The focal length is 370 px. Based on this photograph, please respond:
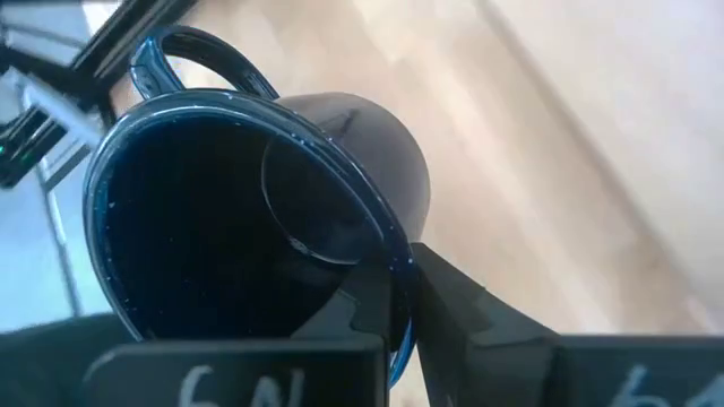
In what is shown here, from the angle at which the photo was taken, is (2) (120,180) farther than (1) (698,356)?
Yes

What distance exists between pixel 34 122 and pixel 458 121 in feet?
2.188

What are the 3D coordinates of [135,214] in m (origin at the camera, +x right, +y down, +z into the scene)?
(-0.076, 0.003, 0.121)

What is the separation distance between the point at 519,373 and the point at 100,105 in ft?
2.205

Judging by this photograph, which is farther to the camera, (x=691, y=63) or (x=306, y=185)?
(x=691, y=63)

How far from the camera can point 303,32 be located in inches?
16.28

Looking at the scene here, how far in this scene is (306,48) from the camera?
0.410m

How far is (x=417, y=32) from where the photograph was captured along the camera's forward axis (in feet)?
1.177

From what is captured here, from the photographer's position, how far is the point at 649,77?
277 mm

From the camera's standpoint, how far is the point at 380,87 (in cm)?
37.0

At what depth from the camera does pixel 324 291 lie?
161 millimetres

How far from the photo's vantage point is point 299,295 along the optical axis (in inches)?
6.32

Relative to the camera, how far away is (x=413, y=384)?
33.3cm

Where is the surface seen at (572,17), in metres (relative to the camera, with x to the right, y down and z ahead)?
(0.174, -0.156, 0.302)

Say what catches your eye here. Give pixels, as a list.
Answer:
- handle [194,57]

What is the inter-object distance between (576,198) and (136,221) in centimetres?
30.0

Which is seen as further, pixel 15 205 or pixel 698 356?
pixel 15 205

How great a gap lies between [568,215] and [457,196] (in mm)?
90
